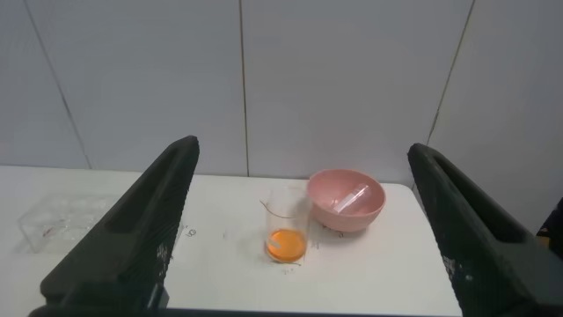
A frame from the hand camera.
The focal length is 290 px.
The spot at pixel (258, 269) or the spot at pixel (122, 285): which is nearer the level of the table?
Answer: The spot at pixel (258, 269) is lower.
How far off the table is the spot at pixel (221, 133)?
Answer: Its height is 11.4 centimetres.
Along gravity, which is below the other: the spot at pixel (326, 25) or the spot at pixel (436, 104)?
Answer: It's the spot at pixel (436, 104).
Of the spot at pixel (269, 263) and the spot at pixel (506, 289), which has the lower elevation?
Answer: It's the spot at pixel (269, 263).
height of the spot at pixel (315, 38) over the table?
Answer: It's 31.9 centimetres up.
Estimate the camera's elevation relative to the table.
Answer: The camera is at 40.5 centimetres.
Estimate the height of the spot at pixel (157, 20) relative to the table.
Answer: Its height is 34.3 centimetres.
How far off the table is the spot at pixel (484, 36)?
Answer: Its height is 33.2 centimetres.
